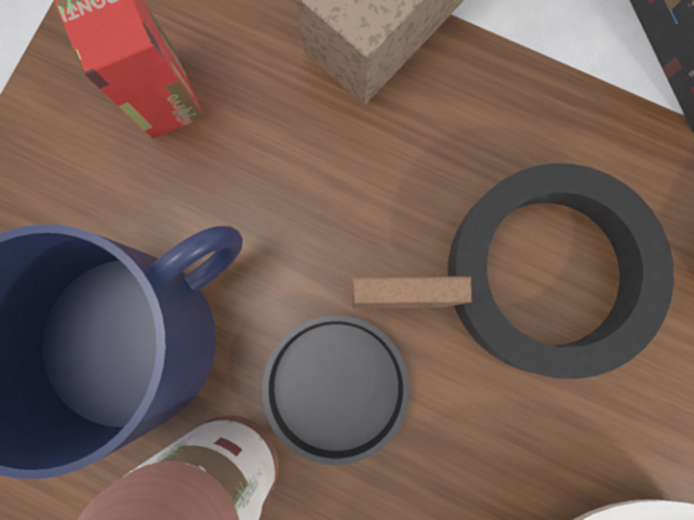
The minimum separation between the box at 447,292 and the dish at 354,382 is 0.004 m.
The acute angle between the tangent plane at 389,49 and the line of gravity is 0°.
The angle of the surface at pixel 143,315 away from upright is 90°.
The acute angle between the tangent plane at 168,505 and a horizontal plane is 69°.
